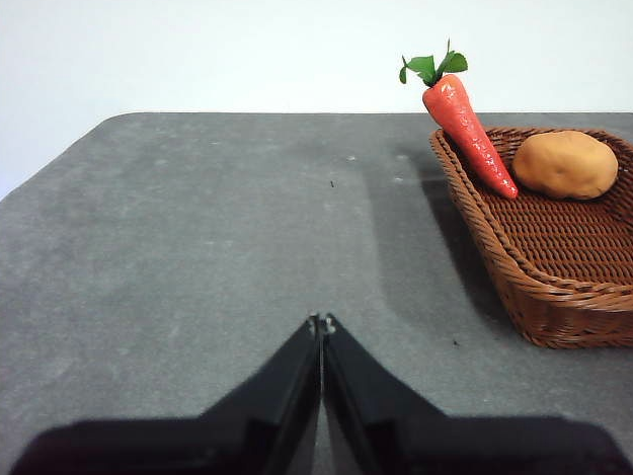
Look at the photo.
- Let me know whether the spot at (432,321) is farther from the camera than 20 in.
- no
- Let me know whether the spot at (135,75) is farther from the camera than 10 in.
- yes
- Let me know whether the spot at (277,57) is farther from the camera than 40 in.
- no
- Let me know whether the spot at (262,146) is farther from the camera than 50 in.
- no
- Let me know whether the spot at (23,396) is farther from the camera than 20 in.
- no
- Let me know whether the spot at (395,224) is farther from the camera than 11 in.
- yes
